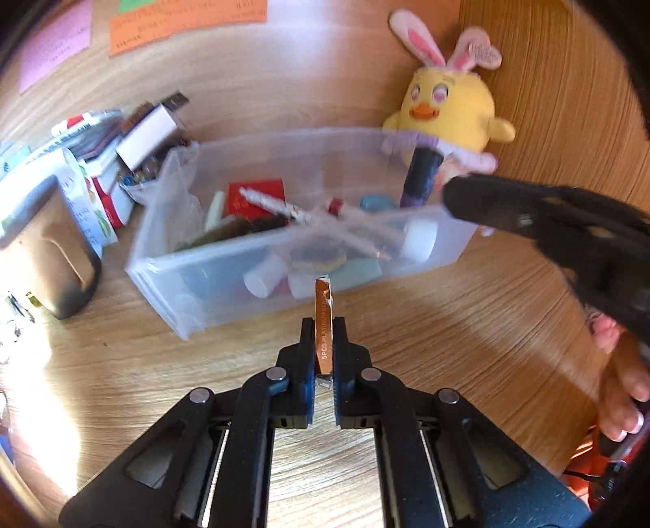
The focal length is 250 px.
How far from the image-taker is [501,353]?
15.7cm

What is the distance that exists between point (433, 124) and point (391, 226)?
0.211 meters

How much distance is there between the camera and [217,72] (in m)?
0.227

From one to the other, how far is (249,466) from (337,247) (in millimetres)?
121

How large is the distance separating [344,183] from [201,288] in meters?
0.223

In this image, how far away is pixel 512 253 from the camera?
0.788ft

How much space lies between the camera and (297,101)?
297mm

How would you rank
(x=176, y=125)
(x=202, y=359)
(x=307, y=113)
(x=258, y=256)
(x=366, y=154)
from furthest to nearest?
(x=307, y=113)
(x=366, y=154)
(x=176, y=125)
(x=202, y=359)
(x=258, y=256)

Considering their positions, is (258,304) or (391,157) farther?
(391,157)

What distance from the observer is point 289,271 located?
0.146 meters

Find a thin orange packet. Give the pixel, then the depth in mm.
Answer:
(323, 321), 108 mm

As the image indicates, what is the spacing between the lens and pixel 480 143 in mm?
249

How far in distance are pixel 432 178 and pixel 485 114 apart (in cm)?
16.9

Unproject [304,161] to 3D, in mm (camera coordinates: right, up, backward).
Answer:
(-22, 111, -257)

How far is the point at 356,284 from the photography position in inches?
7.45

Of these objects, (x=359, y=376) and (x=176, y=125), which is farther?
(x=176, y=125)

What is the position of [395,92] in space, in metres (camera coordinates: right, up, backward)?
(0.115, 0.278, -0.327)

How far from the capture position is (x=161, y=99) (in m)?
0.217
